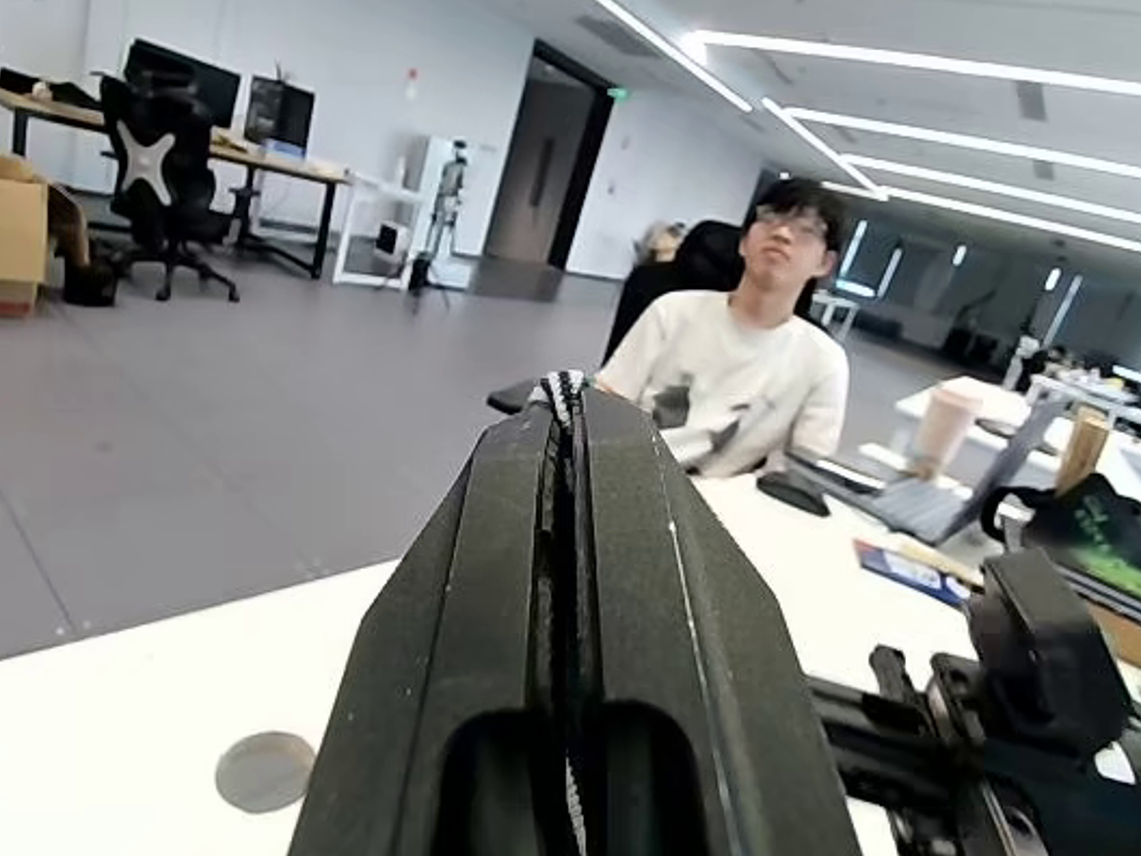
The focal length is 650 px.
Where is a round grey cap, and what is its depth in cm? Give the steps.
Location: (266, 772)
Opposite edges: (264, 731), (264, 811)
Apparent size = 811 − 731 = 80 px
True size ≈ 4.2 cm
Depth = focal length × true size / apparent size = 650 × 4.2 / 80 = 34.1 cm
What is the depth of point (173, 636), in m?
0.40
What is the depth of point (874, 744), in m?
0.22
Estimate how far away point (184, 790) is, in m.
0.32
